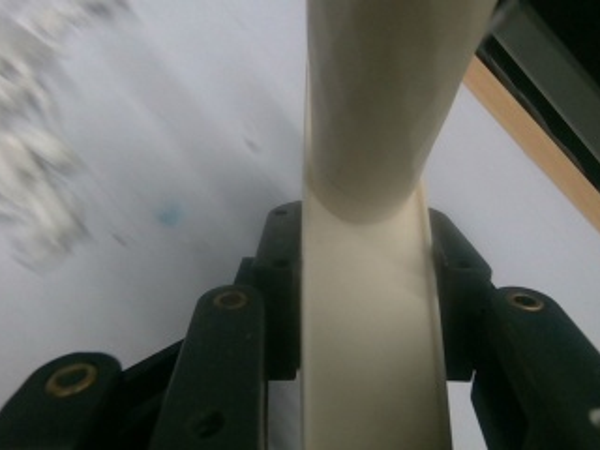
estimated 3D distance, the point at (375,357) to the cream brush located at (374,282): 0.6 inches
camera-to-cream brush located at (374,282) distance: 3.3 inches
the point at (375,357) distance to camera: 3.0 inches
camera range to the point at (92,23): 8.2 inches
